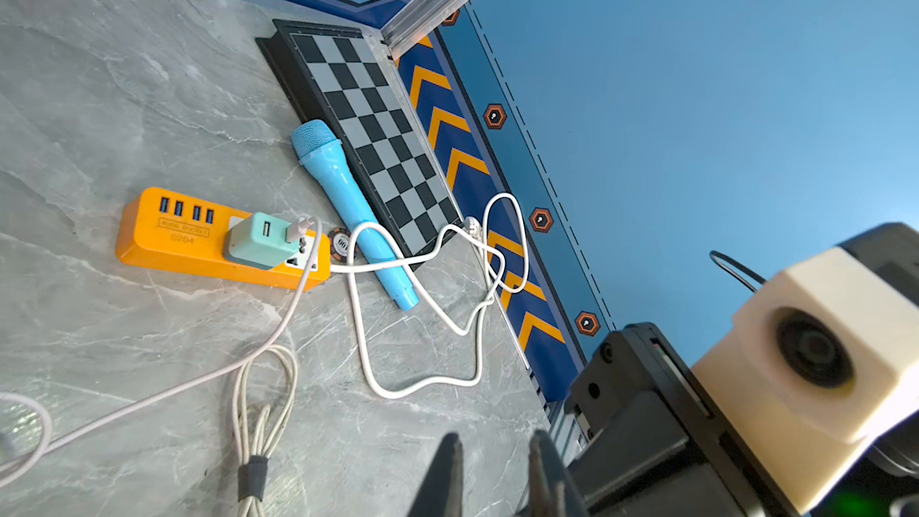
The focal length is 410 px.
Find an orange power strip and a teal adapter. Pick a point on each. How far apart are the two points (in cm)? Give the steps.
Orange power strip: at (172, 231), depth ≈ 30.9 cm
Teal adapter: at (258, 246), depth ≈ 31.9 cm
Offset in the image plane ≈ 5.9 cm
Depth offset = 31.9 - 30.9 = 1.0 cm
Total distance = sqrt(offset in the image plane^2 + depth offset^2) = sqrt(5.9^2 + 1.0^2) = 6.0 cm
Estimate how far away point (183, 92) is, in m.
0.386
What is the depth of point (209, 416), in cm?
31.3
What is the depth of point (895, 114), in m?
0.533
